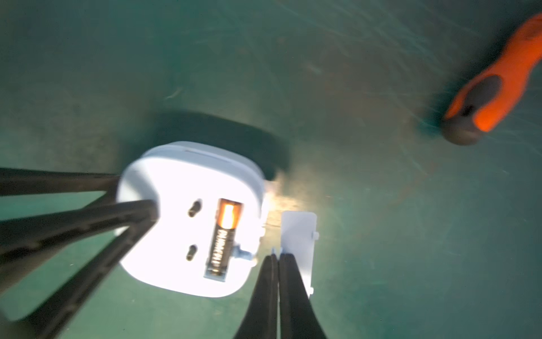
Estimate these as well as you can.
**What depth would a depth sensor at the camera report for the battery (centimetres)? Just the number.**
11.7

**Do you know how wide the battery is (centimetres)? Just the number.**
1.3

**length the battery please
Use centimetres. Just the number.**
5.2

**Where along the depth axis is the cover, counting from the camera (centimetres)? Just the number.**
9.4

